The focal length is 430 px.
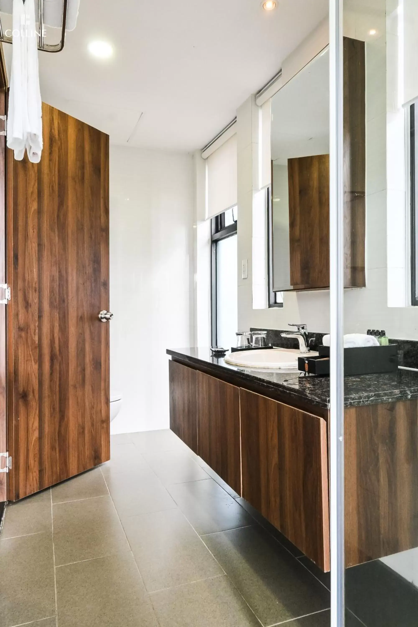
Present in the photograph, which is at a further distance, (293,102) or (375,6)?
(293,102)

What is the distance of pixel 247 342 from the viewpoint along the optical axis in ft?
8.34

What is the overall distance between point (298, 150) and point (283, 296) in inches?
33.0

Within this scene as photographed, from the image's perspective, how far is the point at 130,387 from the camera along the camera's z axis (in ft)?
12.3

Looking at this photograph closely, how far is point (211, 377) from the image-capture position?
202cm

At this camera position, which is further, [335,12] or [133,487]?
[133,487]

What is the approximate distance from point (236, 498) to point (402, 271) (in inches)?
78.4

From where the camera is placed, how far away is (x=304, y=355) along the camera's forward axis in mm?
2023

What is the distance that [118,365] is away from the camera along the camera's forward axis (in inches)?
146

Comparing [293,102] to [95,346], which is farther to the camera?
[95,346]

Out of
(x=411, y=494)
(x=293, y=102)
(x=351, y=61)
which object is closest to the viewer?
(x=411, y=494)

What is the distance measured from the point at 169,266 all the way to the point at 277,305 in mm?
1353

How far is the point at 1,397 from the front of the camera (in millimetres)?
2227

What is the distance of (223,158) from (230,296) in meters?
1.16

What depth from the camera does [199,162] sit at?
3951 mm

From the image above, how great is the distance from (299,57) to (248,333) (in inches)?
60.8

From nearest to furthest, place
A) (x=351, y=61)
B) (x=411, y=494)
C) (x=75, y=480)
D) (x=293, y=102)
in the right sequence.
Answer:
1. (x=411, y=494)
2. (x=351, y=61)
3. (x=293, y=102)
4. (x=75, y=480)

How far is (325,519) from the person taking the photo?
1.18 metres

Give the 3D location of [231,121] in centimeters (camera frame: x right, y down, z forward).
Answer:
(17, -147, 333)

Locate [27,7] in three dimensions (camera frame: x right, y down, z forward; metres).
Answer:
(-0.56, -0.94, 1.33)

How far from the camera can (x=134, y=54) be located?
245 cm

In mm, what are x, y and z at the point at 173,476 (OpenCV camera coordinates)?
(-217, 1010, 2693)

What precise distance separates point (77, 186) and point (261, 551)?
2200 millimetres
